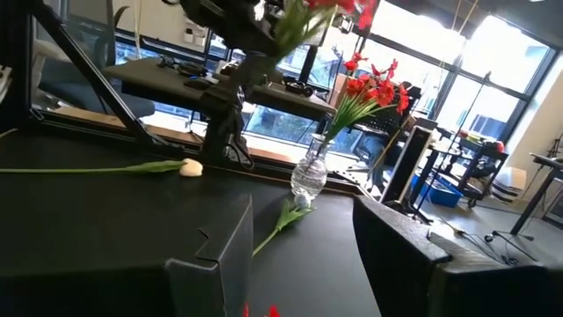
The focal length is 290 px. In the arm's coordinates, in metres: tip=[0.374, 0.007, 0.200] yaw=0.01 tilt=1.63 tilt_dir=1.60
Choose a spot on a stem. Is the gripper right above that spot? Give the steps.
Stem: pixel (274, 232)
Going straight down, the gripper lands: below the image
Gap right in the image ≈ 0.026 m
Gap up in the image ≈ 0.301 m
Image right, in the arm's axes = (cos(yaw), sin(yaw)) = (cos(0.01), sin(0.01)) = (1.000, 0.010)
Image up, in the arm's axes = (-sin(yaw), cos(yaw)) = (-0.010, 1.000)
Move = gap right × image right + gap up × image up = 0.026 × (1.000, 0.010) + 0.301 × (-0.010, 1.000) = (0.023, 0.301) m
Target = tip + move = (0.374, 0.007) + (0.023, 0.301) = (0.397, 0.308) m
Length of the move = √(0.023² + 0.301²) = 0.302 m
Lined up (within 0.02 m)? 0.302 ≥ 0.02, so no
